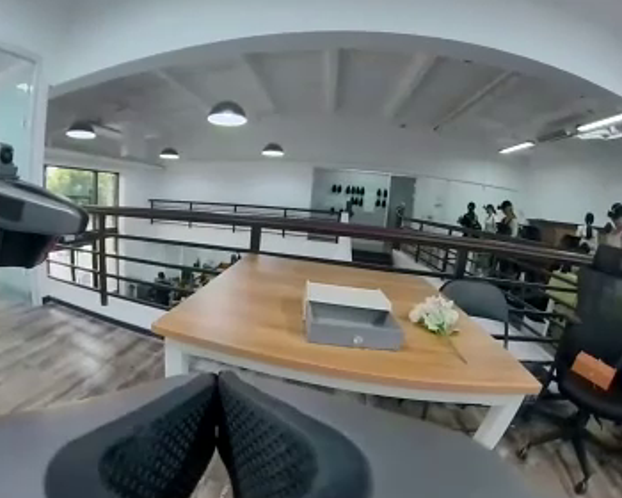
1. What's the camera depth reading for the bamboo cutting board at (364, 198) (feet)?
no bamboo cutting board visible
2. am i right that the surface at (208, 143) is further from camera than the surface at (253, 262)
Yes or no?
yes
3. Answer this for the image: the surface at (283, 59) closer to the camera than the surface at (75, 82)? Yes or no?
no
4. Compute the depth of the box at (349, 306) in camera coordinates. [feet]
2.7 ft
